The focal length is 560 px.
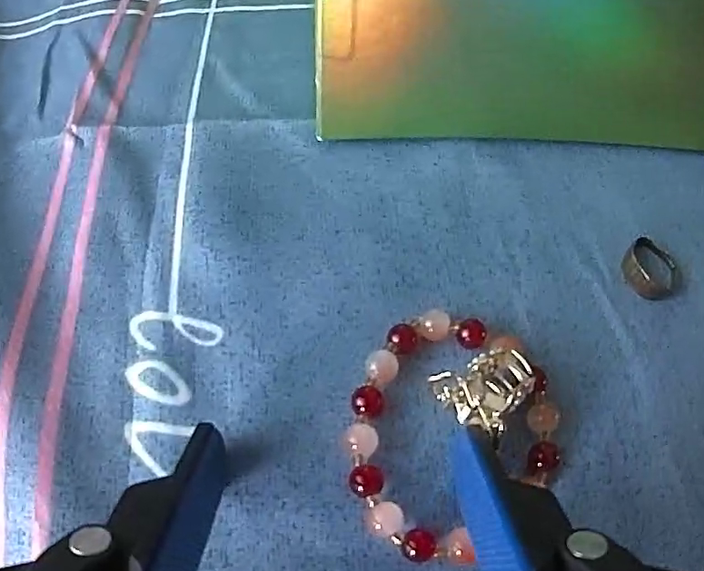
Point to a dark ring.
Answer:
[650,268]

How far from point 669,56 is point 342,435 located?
0.154m

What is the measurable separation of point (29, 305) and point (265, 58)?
0.130m

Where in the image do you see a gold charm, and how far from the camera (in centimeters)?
[486, 396], 12.7 centimeters

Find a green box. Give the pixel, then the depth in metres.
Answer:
(591, 46), 0.148 metres

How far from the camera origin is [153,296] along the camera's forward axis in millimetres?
148

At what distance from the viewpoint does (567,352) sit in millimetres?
145

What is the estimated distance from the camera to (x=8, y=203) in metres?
0.164

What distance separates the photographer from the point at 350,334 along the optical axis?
5.71 inches

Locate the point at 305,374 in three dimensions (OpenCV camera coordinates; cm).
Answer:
(-1.2, 2.2, 13.8)

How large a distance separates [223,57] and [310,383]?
14.2 centimetres

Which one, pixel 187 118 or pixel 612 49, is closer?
pixel 612 49

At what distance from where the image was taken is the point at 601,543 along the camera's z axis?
74 millimetres

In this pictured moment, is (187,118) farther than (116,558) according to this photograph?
Yes

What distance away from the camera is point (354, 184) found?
0.567ft

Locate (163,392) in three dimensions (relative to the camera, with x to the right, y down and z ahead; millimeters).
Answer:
(-47, 27, 133)

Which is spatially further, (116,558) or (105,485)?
(105,485)

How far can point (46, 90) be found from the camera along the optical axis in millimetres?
198

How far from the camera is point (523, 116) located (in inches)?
6.85

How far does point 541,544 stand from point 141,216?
0.143 m
